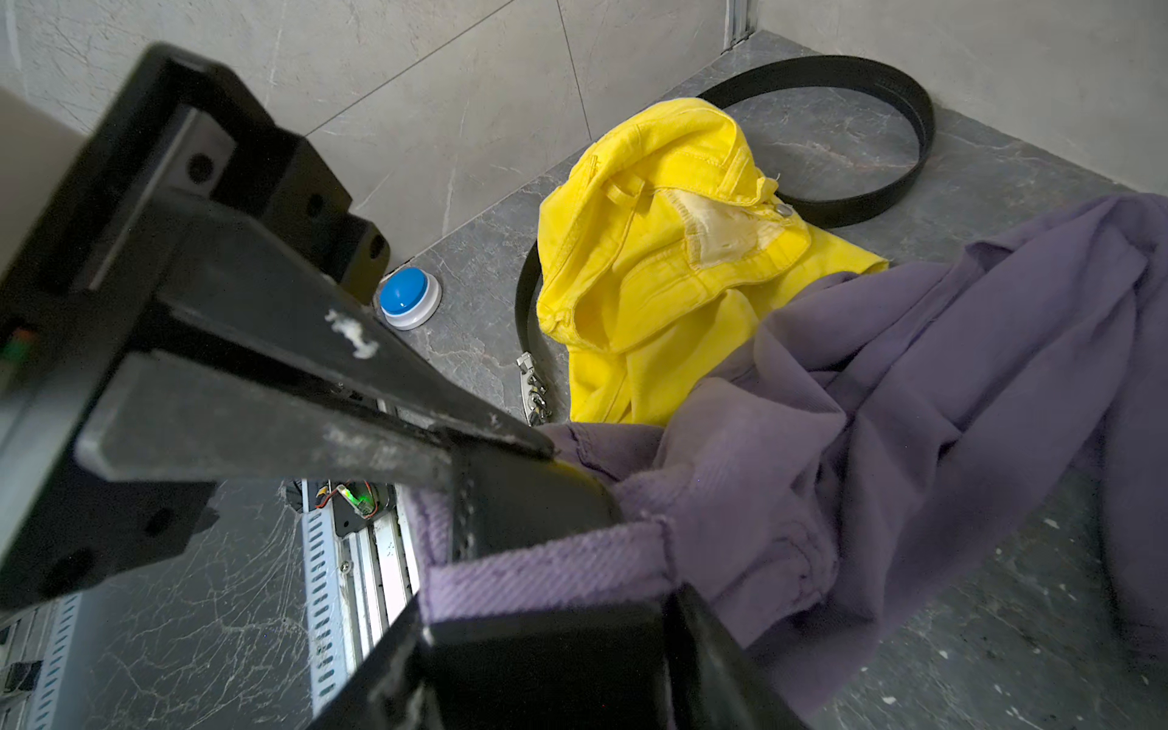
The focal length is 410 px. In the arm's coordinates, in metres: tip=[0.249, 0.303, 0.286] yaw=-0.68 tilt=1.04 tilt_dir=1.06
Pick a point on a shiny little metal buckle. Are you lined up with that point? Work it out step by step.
Shiny little metal buckle: at (533, 389)
Where the gripper would land if lowered straight down: (565, 598)
Error right in the image ≈ -0.111 m
Error up in the image ≈ 0.204 m
Image right, in the arm's axes = (cos(yaw), sin(yaw)) = (cos(-0.68), sin(-0.68)) = (0.778, -0.629)
Image up, in the arm's axes = (-sin(yaw), cos(yaw)) = (0.629, 0.778)
Move = error right · image right + error up · image up = -0.111 · (0.778, -0.629) + 0.204 · (0.629, 0.778) = (0.042, 0.229) m
New position = tip + move = (0.249, 0.303) + (0.042, 0.229) = (0.291, 0.532) m
Distance to move = √(0.042² + 0.229²) = 0.233 m
Lined up (within 0.02 m)? 0.233 ≥ 0.02, so no
